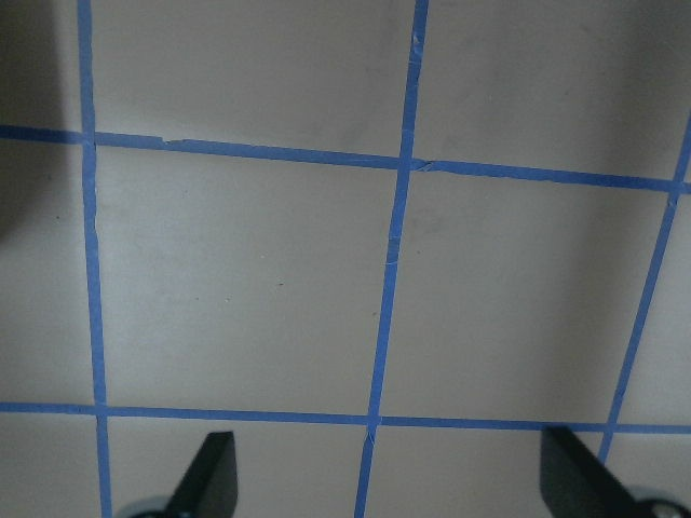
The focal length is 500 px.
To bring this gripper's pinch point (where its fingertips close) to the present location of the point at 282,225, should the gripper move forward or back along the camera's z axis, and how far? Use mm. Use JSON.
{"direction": "forward", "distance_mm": 263}

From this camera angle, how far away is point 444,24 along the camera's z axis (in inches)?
15.33

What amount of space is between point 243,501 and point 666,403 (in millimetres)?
436

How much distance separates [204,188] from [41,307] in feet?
0.577

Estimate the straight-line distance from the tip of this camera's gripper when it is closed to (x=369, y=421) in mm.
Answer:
339

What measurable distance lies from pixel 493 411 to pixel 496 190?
0.218 m

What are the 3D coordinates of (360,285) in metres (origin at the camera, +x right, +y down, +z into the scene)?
(0.011, 0.023, 0.444)

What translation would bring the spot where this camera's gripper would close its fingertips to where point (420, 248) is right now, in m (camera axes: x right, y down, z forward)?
(0.052, -0.067, 0.279)

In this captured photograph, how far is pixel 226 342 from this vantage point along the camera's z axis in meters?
0.450

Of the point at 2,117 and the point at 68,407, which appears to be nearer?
the point at 2,117

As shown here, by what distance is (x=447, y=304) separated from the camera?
45.6cm

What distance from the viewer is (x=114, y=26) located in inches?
14.64

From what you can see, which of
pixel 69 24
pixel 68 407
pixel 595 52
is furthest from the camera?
pixel 68 407

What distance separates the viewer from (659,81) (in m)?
0.413

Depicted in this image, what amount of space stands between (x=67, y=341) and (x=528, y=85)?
1.465 ft

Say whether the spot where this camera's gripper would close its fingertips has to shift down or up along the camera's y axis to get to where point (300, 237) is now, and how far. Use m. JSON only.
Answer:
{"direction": "up", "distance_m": 0.076}

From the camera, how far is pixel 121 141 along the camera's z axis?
395 millimetres

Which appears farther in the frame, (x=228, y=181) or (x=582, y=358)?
(x=582, y=358)

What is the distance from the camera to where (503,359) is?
0.476 m

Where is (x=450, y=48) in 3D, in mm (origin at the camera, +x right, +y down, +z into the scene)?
(81, -166, 394)

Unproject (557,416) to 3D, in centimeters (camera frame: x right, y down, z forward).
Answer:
(20.8, 15.6, 49.8)

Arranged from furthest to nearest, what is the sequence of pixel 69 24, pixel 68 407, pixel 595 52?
pixel 68 407 > pixel 595 52 > pixel 69 24

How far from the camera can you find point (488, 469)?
1.674 feet

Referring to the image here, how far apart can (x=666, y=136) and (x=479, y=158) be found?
163mm

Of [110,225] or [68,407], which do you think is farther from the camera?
[68,407]

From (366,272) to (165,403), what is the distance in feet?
0.725

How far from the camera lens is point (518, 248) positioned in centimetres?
44.5
